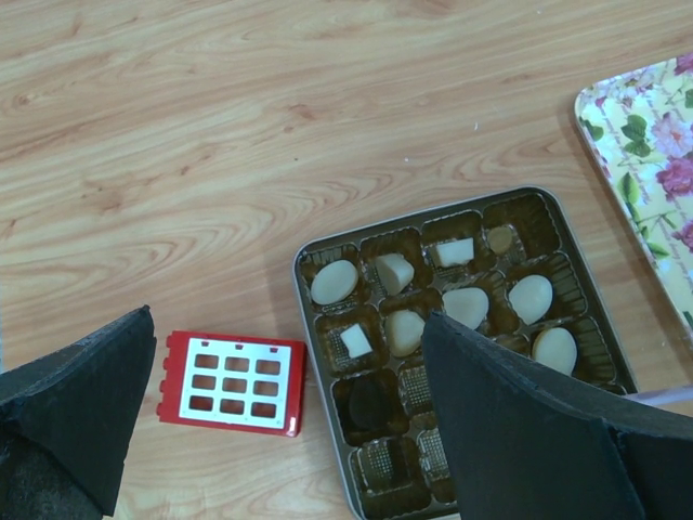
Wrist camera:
Tell me the along-axis distance from the gripper's tips to the floral tray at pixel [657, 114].
[a] 117 mm
[b] 244 mm
-> b
What side-to-side motion aligns the claw with the floral tray?
[a] right: 290 mm
[b] left: 290 mm
-> a
